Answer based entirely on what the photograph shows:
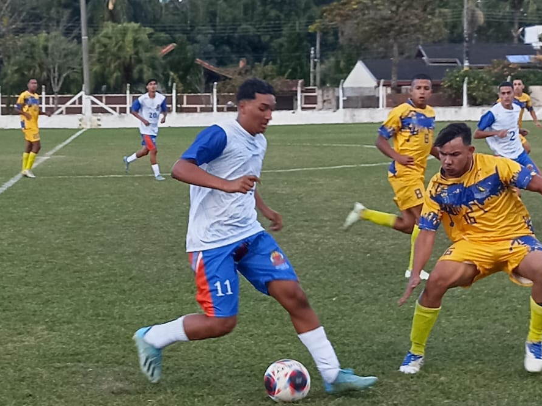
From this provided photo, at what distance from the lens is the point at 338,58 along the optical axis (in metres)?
67.1

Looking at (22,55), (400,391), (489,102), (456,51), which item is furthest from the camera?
(456,51)

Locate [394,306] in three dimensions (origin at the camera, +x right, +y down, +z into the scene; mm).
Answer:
(891, 747, 7583)

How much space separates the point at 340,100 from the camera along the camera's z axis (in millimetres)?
48306

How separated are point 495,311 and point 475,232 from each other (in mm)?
1532

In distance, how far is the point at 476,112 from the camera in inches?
1716

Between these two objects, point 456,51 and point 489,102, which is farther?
point 456,51

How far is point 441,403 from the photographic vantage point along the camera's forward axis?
517cm

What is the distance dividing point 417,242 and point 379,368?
0.74 meters

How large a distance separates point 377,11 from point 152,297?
165 feet

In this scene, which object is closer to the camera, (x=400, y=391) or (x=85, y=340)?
(x=400, y=391)

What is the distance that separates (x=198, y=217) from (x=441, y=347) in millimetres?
1858

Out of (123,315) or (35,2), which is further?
(35,2)

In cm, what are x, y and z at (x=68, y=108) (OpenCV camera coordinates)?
(-938, -439, 4835)

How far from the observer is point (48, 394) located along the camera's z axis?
535 cm

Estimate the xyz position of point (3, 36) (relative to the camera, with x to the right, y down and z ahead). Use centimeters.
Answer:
(-1569, -977, 6120)

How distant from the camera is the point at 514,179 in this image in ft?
18.8

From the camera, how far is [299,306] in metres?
5.34

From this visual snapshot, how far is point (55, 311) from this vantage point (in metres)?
7.31

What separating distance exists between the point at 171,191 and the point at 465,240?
406 inches

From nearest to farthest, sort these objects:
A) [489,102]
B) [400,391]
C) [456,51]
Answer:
[400,391] < [489,102] < [456,51]

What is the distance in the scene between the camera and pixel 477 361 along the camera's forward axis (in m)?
5.97

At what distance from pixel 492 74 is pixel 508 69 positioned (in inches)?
64.4
